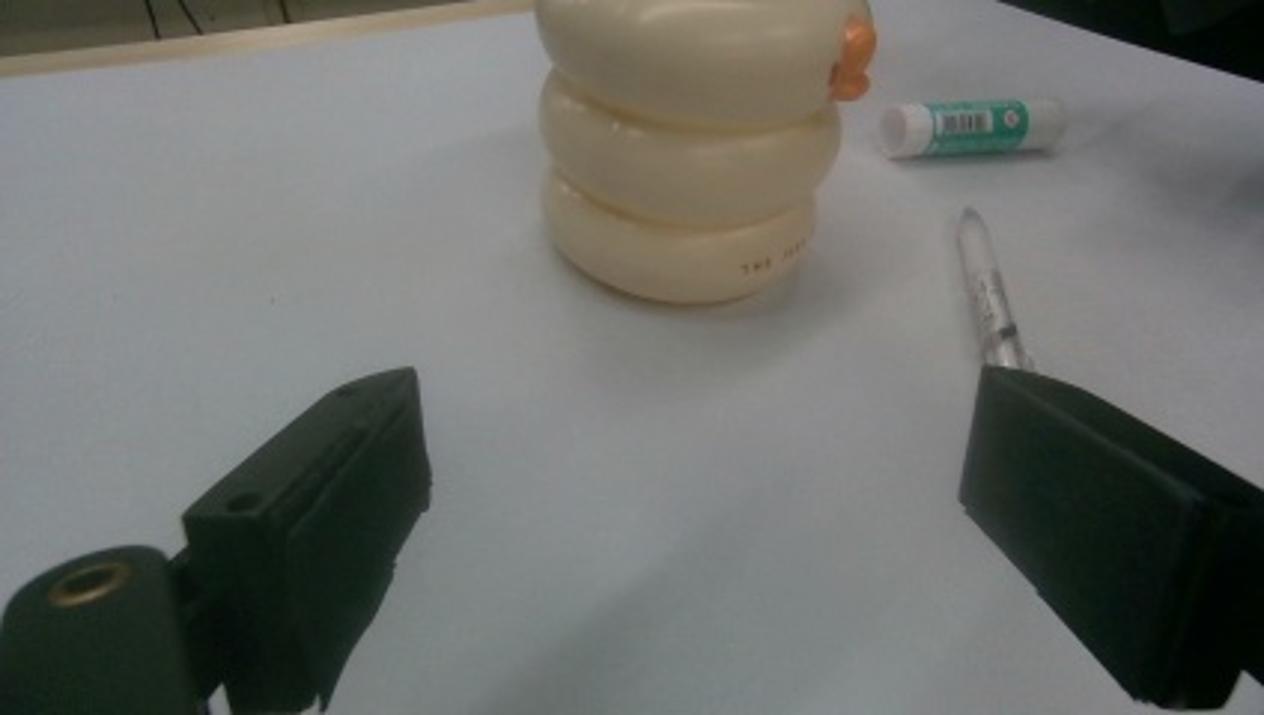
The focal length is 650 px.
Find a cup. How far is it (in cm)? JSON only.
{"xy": [687, 153], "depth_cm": 18.6}
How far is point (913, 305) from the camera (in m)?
0.242
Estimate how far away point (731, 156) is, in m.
0.187
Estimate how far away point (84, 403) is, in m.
0.180
